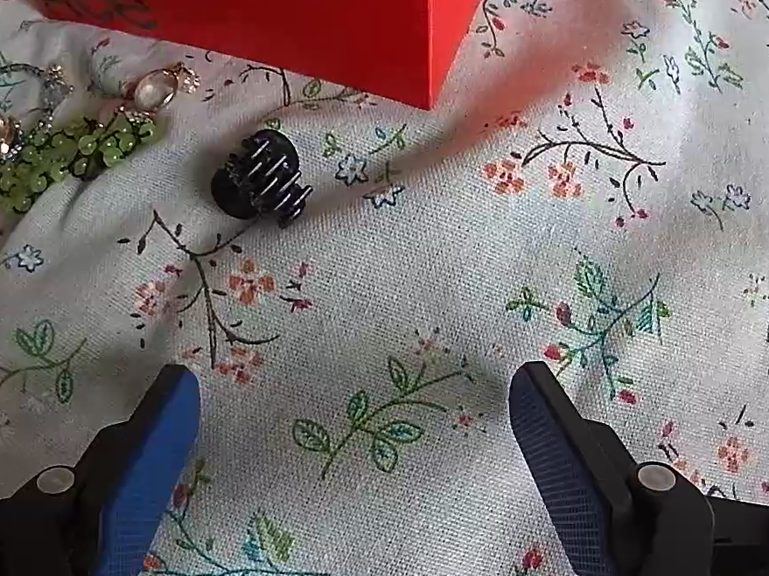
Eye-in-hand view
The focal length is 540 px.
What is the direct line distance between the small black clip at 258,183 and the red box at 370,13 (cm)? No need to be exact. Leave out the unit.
5
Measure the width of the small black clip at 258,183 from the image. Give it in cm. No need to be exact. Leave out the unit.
2
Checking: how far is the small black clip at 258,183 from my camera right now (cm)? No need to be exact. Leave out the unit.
13
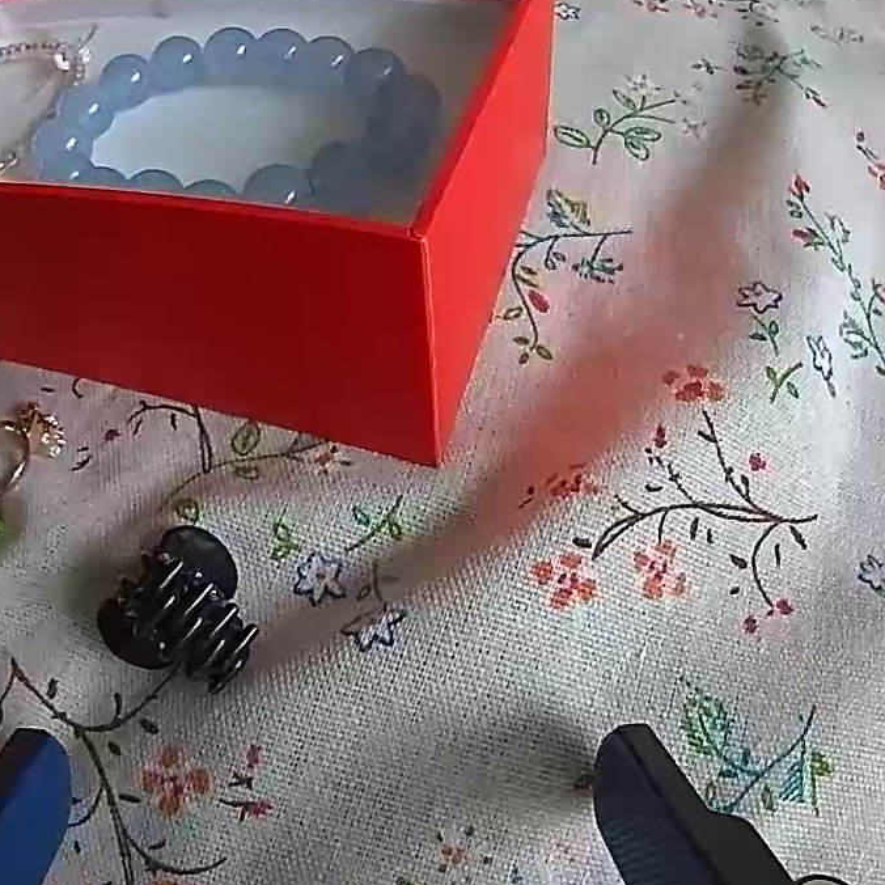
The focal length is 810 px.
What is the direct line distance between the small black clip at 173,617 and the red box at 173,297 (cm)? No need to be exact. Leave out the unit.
5
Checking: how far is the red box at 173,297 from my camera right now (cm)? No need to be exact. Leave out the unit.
12
